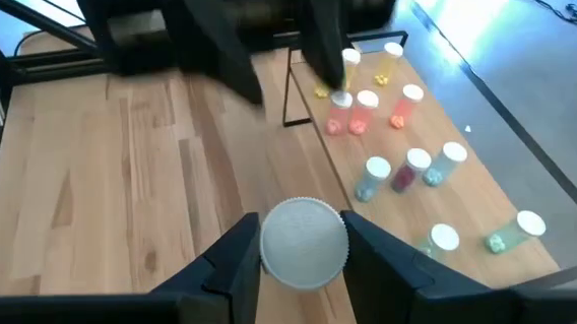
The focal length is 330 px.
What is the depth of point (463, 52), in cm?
217.8
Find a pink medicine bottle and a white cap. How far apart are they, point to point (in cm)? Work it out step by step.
Pink medicine bottle: pixel (412, 91), depth ≈ 42.1 cm
White cap: pixel (444, 236), depth ≈ 31.1 cm
Difference across the image ≈ 16.4 cm
Depth difference = 42.1 − 31.1 = 11.0 cm
Total distance = √(difference across the image² + depth difference²) = √(16.4² + 11.0²) = 19.7 cm
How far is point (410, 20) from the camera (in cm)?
235.1
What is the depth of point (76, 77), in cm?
69.7
